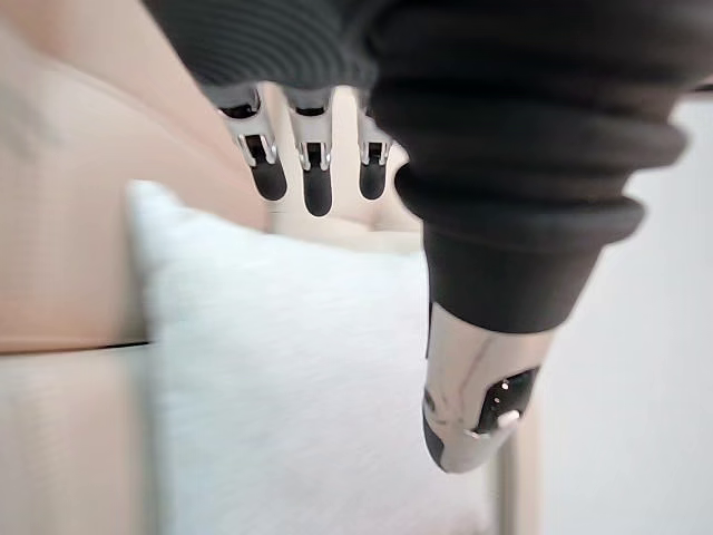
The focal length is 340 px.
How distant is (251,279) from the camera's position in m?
0.275

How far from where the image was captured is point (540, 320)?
0.068 m

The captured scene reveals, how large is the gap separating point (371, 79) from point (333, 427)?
10.29 inches

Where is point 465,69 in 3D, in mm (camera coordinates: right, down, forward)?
(14, -30, 49)

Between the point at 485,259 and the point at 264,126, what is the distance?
0.118m

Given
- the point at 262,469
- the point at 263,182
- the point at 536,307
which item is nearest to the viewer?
the point at 536,307

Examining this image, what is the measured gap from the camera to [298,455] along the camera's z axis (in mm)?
256

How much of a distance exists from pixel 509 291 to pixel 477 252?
1.0 centimetres

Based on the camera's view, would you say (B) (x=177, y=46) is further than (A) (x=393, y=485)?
No

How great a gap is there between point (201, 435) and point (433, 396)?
0.217 meters

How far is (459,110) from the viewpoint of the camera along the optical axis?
0.051 m

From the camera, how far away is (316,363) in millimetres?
272

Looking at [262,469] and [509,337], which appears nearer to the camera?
[509,337]

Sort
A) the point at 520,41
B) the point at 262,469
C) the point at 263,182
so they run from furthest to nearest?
the point at 262,469 → the point at 263,182 → the point at 520,41

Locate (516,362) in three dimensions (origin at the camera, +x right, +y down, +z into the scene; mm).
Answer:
(34, 19, 75)

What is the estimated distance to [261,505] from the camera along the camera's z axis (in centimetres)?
24.4

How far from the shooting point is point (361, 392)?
28.3cm

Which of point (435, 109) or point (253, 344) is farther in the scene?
point (253, 344)

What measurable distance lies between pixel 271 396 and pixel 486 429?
20.2cm

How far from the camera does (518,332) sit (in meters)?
0.069

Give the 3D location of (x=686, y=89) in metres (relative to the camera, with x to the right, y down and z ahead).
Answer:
(0.048, -0.028, 0.050)

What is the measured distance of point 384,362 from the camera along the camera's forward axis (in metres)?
0.298
